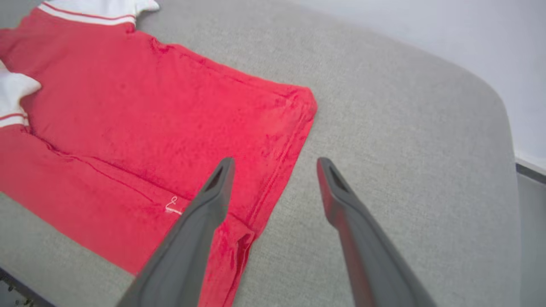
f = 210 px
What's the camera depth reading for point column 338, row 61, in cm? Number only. 29.5
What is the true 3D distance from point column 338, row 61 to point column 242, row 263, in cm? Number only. 28.0
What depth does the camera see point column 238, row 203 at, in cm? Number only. 20.9
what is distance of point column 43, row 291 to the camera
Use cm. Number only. 18.6
